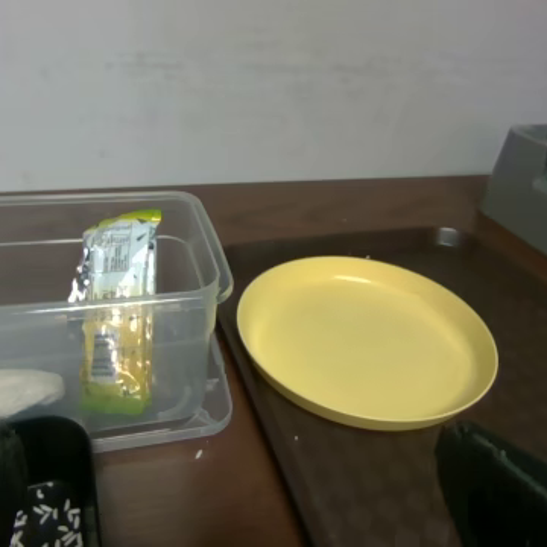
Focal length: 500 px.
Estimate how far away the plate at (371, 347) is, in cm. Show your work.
Real size ~ 18.0 cm
Opposite edges: (239, 307), (493, 380)
Apparent size = sqrt((493 - 239)**2 + (380 - 307)**2) = 264 px
Depth = focal length * real size / apparent size = 500 * 18.0 / 264 = 34.1 cm
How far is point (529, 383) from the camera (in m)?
0.34
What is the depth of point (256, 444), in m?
0.29
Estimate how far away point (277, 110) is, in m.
0.59
